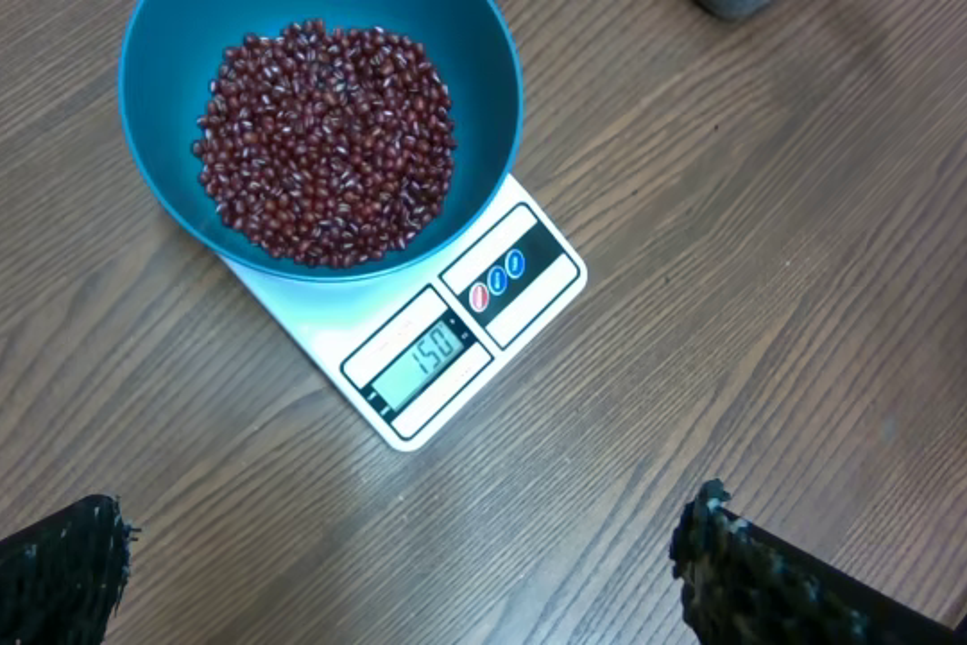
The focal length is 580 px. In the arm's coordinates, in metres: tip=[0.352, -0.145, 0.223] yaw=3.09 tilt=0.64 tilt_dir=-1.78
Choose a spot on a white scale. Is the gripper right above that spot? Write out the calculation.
White scale: at (410, 334)
Spot straight below the gripper: (358, 455)
Offset right in the image ≈ 0.025 m
Offset up in the image ≈ 0.064 m
Image right, in the arm's axes = (cos(yaw), sin(yaw)) = (cos(3.09), sin(3.09)) = (-0.999, 0.052)
Image up, in the arm's axes = (-sin(yaw), cos(yaw)) = (-0.052, -0.999)
Move = offset right × image right + offset up × image up = 0.025 × (-0.999, 0.052) + 0.064 × (-0.052, -0.999) = (-0.028, -0.063) m
Target = tip + move = (0.352, -0.145) + (-0.028, -0.063) = (0.324, -0.208) m
Distance to move = √((-0.028)² + (-0.063)²) = 0.069 m
Lined up (within 0.02 m)? 0.069 ≥ 0.02, so no
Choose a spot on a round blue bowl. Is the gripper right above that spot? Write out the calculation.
Round blue bowl: at (183, 29)
Spot straight below the gripper: (358, 455)
Offset right in the image ≈ -0.088 m
Offset up in the image ≈ 0.192 m
Image right, in the arm's axes = (cos(yaw), sin(yaw)) = (cos(3.09), sin(3.09)) = (-0.999, 0.052)
Image up, in the arm's axes = (-sin(yaw), cos(yaw)) = (-0.052, -0.999)
Move = offset right × image right + offset up × image up = -0.088 × (-0.999, 0.052) + 0.192 × (-0.052, -0.999) = (0.078, -0.196) m
Target = tip + move = (0.352, -0.145) + (0.078, -0.196) = (0.430, -0.341) m
Distance to move = √(0.078² + (-0.196)²) = 0.211 m
Lined up (within 0.02 m)? 0.211 ≥ 0.02, so no
